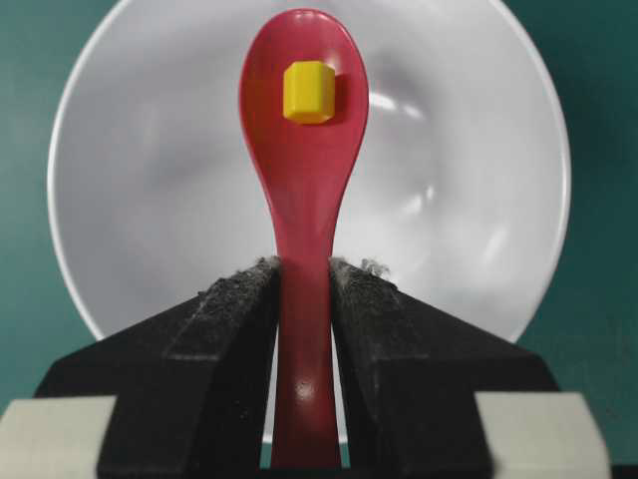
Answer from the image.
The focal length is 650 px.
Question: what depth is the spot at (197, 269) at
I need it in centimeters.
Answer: 23.9 centimetres

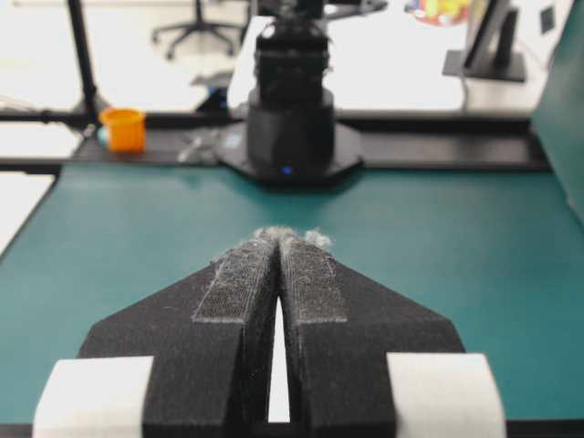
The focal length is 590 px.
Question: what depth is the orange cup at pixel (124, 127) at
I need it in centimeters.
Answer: 84.1 centimetres

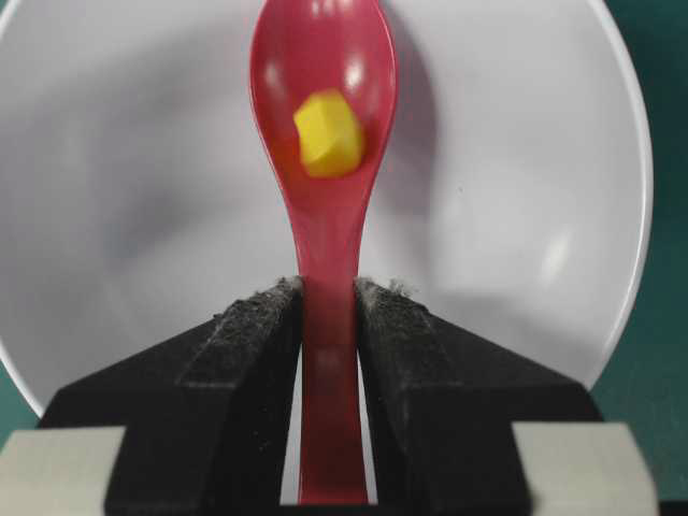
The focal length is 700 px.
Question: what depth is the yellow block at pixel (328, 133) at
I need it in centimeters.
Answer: 16.8 centimetres

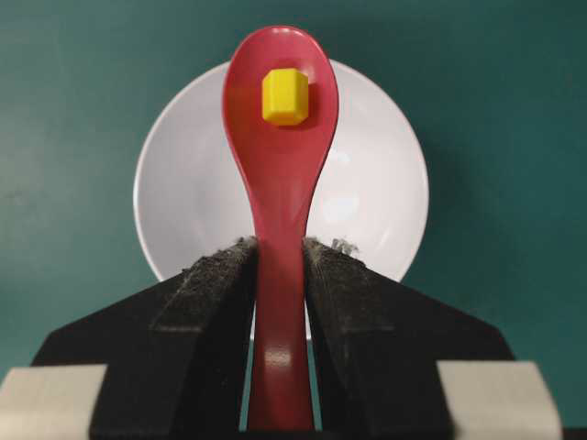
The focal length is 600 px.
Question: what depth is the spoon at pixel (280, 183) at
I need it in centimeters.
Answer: 17.2 centimetres

